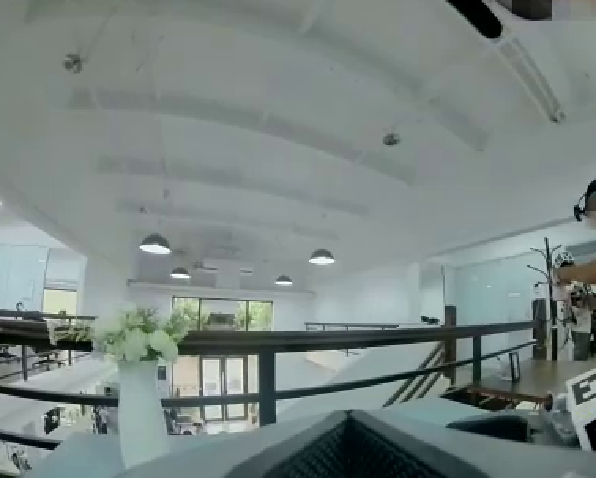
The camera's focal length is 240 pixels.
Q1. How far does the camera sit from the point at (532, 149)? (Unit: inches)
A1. 84.9 inches

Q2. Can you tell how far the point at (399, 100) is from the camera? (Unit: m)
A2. 2.453 metres

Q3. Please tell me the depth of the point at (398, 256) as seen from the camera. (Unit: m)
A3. 4.226 metres

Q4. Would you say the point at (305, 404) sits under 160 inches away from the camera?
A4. yes

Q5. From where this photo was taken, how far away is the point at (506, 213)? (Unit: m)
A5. 2.400 metres

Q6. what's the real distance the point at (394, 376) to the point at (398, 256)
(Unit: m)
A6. 3.590 metres

